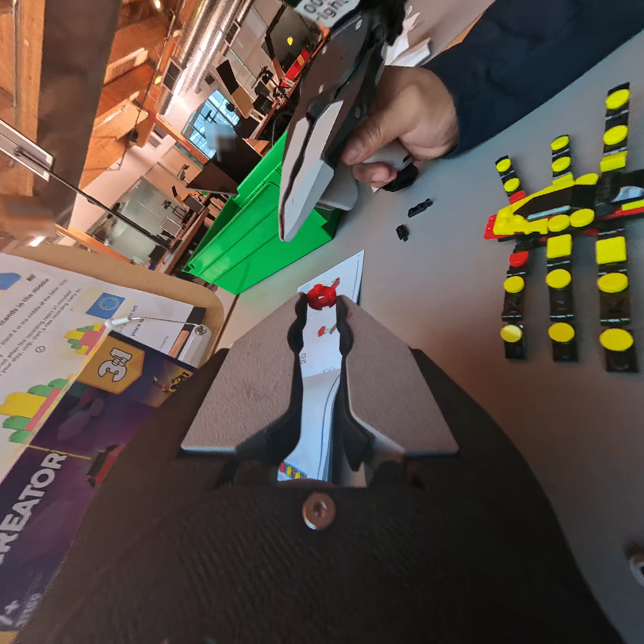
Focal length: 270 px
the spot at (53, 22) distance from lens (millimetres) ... 2957
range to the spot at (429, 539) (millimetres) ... 46
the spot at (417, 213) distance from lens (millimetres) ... 244
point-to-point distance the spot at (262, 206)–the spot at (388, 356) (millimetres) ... 281
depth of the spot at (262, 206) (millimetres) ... 313
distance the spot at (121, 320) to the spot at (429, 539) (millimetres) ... 326
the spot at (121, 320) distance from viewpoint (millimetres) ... 279
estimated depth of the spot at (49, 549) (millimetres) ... 135
